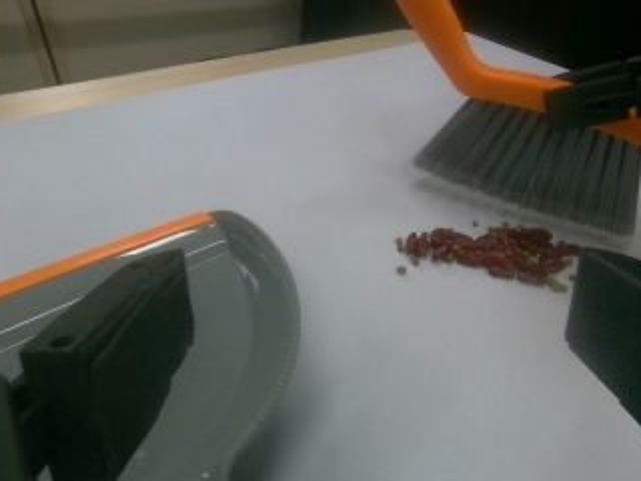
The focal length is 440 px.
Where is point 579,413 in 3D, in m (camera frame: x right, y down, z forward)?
(0.113, 0.075, 0.184)

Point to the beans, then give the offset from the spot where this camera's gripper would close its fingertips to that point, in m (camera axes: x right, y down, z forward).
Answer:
(493, 247), offset (0.091, -0.003, 0.145)

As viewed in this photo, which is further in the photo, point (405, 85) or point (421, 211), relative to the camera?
point (405, 85)

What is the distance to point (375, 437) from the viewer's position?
170 millimetres

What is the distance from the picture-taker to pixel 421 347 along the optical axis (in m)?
0.204

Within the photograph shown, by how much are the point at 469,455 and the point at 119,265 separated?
0.183m

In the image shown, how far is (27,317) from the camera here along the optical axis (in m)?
0.194

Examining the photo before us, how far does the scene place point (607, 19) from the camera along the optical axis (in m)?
0.644

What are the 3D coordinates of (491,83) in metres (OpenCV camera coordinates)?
(0.100, -0.092, 0.248)

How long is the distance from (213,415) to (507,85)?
0.230 metres

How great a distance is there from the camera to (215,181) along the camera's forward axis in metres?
0.294

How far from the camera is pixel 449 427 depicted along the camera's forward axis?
0.574ft

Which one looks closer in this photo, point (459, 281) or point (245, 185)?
point (459, 281)

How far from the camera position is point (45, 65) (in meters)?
1.253

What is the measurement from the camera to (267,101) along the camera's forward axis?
1.291ft

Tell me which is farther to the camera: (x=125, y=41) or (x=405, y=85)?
(x=125, y=41)

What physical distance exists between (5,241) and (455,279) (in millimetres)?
243

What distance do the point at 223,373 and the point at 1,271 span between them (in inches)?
5.02
